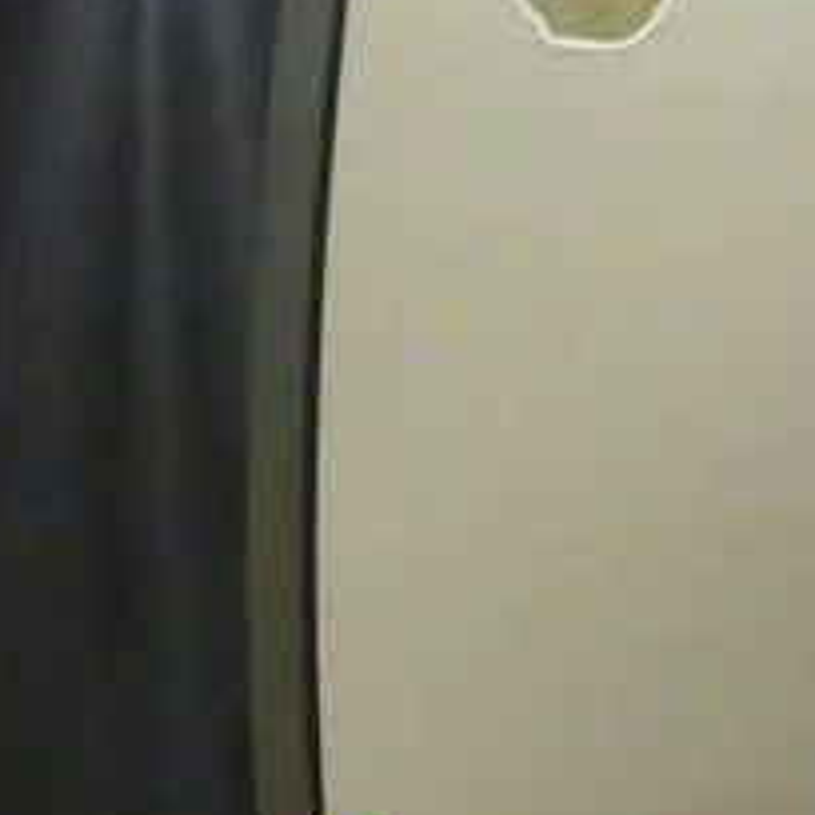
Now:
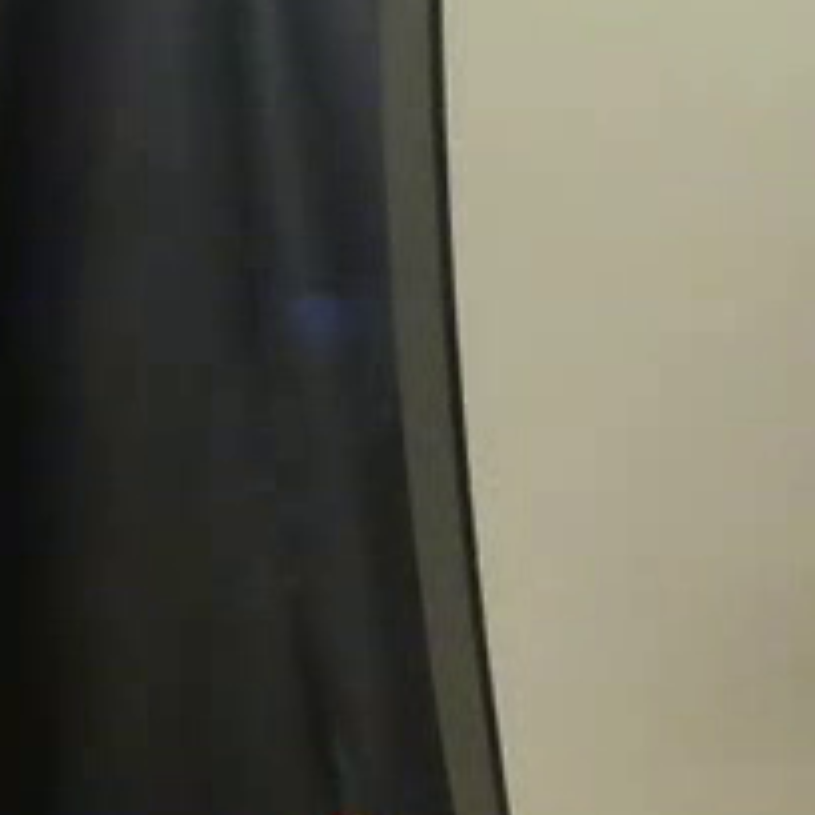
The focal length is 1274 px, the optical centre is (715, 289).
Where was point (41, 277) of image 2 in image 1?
out of view
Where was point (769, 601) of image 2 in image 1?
out of view
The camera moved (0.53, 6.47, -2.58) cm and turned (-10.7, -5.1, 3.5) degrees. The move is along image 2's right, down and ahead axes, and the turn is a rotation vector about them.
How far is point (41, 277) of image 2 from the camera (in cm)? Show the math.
Same point in image 1: out of view, so can't triangulate
Estimated depth ≈ 84.6 cm
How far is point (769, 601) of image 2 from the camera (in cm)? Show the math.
Same point in image 1: out of view, so can't triangulate
Estimated depth ≈ 35.6 cm
